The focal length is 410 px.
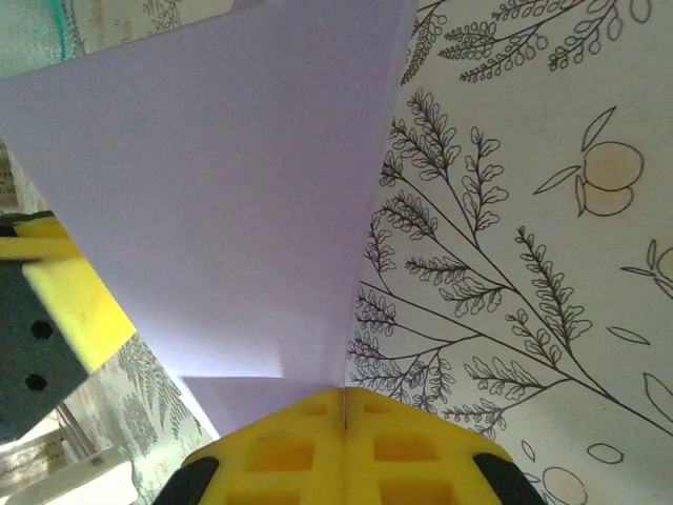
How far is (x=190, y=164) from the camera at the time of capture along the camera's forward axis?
0.300ft

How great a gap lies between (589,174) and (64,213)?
0.11 metres

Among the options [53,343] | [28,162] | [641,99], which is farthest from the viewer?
[53,343]

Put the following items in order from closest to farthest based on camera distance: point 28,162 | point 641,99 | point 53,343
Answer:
1. point 641,99
2. point 28,162
3. point 53,343

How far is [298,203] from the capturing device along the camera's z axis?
0.10 metres

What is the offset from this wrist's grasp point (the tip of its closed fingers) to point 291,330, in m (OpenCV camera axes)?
(-0.014, -0.014, 0.019)

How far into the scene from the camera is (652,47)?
0.07 m

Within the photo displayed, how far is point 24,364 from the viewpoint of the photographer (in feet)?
0.38

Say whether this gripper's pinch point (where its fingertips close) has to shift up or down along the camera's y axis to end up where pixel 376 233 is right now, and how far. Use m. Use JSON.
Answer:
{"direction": "up", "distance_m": 0.041}

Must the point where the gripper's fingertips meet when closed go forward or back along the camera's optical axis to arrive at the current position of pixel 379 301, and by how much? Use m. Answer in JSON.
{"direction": "forward", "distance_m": 0.026}

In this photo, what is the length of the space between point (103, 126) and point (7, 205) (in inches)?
25.44

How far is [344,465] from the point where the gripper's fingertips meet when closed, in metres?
0.03

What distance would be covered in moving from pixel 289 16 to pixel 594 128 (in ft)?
0.20

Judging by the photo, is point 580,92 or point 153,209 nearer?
point 580,92

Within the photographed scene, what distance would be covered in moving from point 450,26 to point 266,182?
0.175 ft

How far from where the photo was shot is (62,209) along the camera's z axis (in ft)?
0.31

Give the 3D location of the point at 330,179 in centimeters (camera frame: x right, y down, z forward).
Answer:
(-0.2, -1.7, 9.7)

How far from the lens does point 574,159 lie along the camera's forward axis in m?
0.08

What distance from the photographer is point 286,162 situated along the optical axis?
3.68 inches

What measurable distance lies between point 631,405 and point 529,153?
5.3cm

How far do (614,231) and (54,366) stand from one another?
143 millimetres

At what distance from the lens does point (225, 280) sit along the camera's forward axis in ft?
0.34

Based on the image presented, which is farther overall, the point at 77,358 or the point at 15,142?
the point at 77,358

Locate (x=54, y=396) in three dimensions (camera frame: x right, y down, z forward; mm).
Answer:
(-84, 42, 119)

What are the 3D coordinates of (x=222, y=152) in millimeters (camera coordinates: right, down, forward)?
(-26, -22, 91)

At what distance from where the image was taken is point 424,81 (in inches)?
3.79

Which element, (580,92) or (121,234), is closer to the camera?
(580,92)
